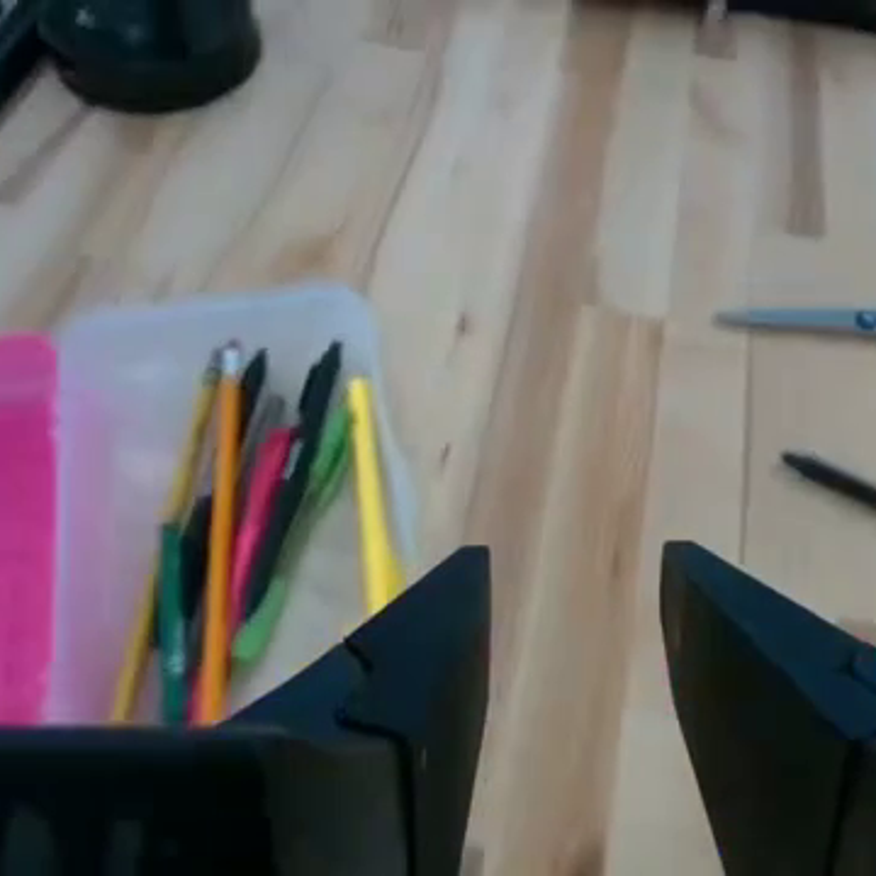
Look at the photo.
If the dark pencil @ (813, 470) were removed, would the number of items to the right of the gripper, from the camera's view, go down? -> Yes.
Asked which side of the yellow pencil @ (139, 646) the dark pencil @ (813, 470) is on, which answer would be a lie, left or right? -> Left.
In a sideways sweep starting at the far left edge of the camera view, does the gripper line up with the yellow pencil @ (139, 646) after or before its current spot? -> Before.
